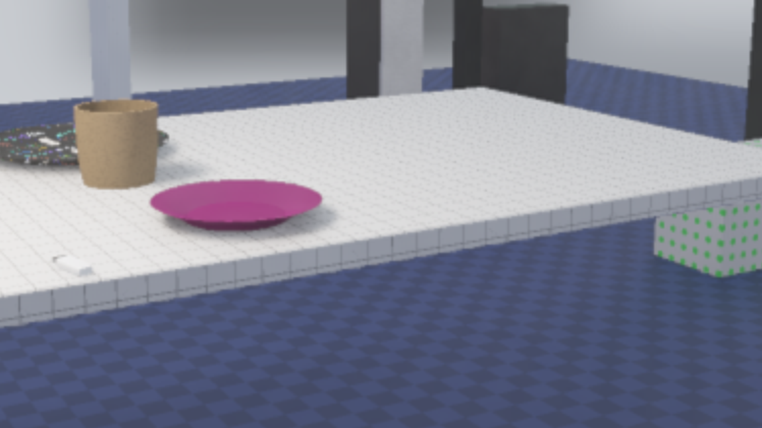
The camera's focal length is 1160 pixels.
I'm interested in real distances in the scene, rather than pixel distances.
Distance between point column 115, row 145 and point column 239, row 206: 176 millimeters
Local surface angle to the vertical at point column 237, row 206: 88 deg
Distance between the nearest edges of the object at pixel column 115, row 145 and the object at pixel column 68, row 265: 270 millimeters
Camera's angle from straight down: 75 deg
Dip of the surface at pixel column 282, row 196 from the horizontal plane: 22 deg
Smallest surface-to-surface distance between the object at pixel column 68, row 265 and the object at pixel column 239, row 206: 121 millimeters
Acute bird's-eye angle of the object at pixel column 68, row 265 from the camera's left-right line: 46 deg
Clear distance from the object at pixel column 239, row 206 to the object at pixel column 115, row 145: 87 millimeters
